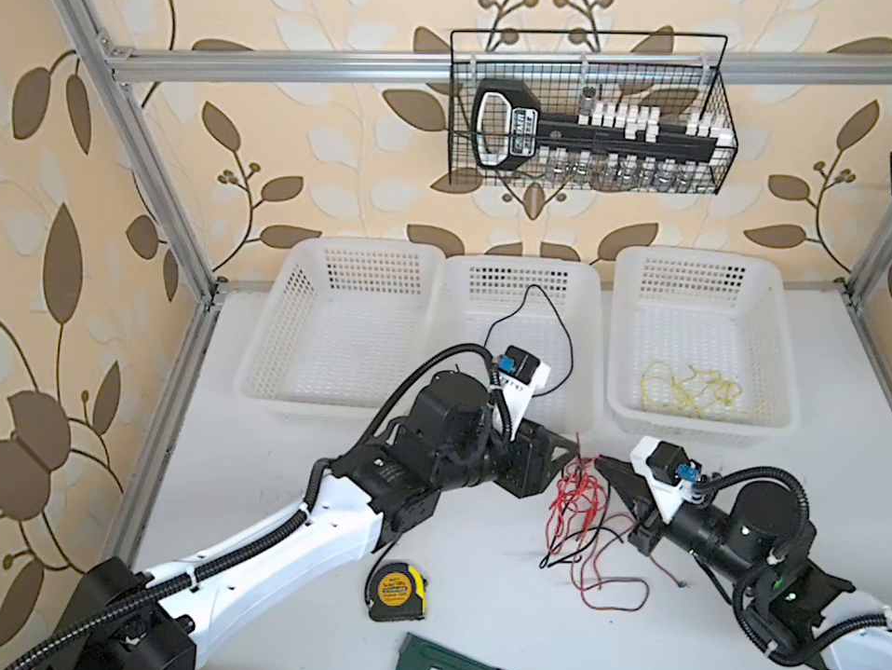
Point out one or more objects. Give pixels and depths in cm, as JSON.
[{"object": "yellow cable", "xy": [703, 393], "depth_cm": 105.8}, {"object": "green black pipe wrench", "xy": [419, 656], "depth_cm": 81.9}, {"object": "yellow black tape measure", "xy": [399, 592], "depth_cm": 85.2}, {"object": "black socket set holder", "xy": [510, 126], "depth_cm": 85.3}]
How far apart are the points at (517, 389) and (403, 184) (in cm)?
52.3
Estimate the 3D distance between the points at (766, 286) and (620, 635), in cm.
59.7
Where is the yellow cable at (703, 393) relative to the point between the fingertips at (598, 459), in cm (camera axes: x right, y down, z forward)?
20.8, -5.9, 28.6
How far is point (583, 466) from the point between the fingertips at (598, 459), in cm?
1.8
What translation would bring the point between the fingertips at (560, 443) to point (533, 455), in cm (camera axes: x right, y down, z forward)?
-3.9, -0.1, -10.4
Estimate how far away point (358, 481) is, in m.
0.583
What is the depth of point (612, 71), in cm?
91.4
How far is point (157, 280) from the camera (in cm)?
114.7
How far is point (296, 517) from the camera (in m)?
0.530
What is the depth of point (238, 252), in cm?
120.6
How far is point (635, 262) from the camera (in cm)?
114.0
